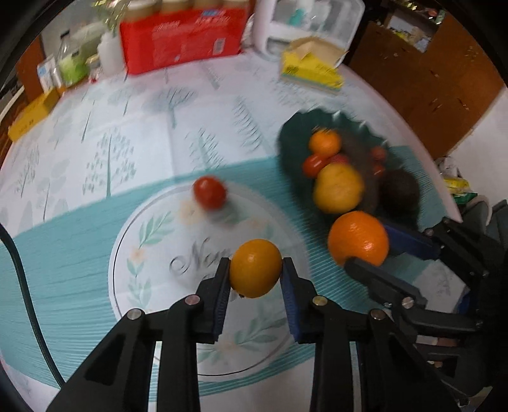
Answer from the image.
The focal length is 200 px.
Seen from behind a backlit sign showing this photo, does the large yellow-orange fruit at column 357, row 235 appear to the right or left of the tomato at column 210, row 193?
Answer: Left
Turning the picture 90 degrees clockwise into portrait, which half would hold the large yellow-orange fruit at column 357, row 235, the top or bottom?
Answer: Bottom
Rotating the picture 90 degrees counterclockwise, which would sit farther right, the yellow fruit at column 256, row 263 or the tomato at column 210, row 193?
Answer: The yellow fruit
